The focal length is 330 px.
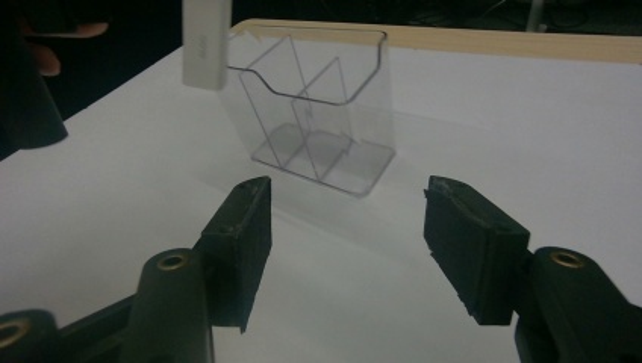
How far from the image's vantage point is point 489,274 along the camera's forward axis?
71 mm

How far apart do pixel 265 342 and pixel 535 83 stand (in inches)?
12.15

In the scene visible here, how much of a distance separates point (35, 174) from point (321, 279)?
0.385 m

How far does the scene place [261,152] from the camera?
28.6 cm

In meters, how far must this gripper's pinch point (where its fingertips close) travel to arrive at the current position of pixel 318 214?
0.140

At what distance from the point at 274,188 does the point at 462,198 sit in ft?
0.690

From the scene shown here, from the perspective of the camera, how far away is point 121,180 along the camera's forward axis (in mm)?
339

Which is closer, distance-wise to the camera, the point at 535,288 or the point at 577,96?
the point at 535,288

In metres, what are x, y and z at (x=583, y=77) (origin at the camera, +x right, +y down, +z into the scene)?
(0.230, -0.090, 0.286)

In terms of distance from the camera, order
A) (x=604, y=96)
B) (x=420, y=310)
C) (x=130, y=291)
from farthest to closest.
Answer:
(x=604, y=96) > (x=130, y=291) > (x=420, y=310)

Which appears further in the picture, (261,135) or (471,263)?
(261,135)

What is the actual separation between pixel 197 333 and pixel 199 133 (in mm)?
346

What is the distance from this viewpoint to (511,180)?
23.3 cm

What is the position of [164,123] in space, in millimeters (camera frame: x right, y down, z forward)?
(-191, -71, 401)

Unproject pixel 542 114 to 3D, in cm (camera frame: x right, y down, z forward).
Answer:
(18.3, -5.5, 26.9)

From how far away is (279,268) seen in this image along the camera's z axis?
0.226 meters

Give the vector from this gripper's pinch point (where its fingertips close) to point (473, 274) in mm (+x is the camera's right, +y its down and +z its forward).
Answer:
(26, 15, -37)

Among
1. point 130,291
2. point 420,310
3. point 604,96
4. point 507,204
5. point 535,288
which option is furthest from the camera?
point 604,96

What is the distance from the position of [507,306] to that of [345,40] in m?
0.202

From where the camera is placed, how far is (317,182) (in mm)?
274

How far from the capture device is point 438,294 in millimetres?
191

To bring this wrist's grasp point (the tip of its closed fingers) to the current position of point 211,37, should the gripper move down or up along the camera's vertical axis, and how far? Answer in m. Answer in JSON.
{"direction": "up", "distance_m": 0.075}

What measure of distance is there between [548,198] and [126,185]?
36.7 cm

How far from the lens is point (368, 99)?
206 mm

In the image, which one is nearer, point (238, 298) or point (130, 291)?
point (238, 298)

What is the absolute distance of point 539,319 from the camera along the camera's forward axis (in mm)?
63

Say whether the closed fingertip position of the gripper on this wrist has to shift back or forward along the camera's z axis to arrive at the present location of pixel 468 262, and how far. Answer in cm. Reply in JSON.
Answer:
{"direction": "back", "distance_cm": 3.6}
